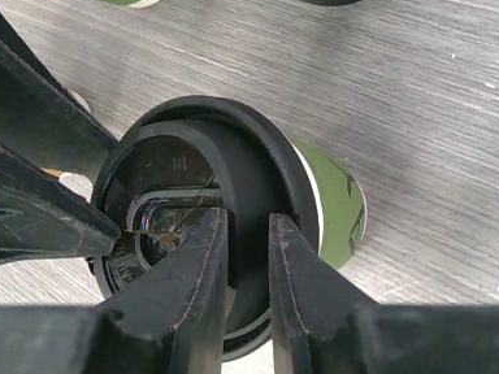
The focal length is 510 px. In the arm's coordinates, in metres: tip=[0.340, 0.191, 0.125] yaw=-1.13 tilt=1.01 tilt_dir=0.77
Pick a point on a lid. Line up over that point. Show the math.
Lid: at (179, 181)
Spot straight below the gripper: (247, 228)
Offset right in the picture ≈ -0.022 m
Offset up in the picture ≈ 0.014 m
Picture right, in the arm's axes = (cos(yaw), sin(yaw)) = (cos(-1.13), sin(-1.13)) = (0.427, -0.904)
Picture up, in the arm's axes = (-sin(yaw), cos(yaw)) = (0.904, 0.427)
Move = offset right × picture right + offset up × picture up = -0.022 × (0.427, -0.904) + 0.014 × (0.904, 0.427) = (0.003, 0.026) m
Target = tip + move = (0.340, 0.191) + (0.003, 0.026) = (0.343, 0.217) m
Distance to move = √(0.003² + 0.026²) = 0.026 m
Lined up before moving (within 0.02 m)? 0.026 ≥ 0.02, so no
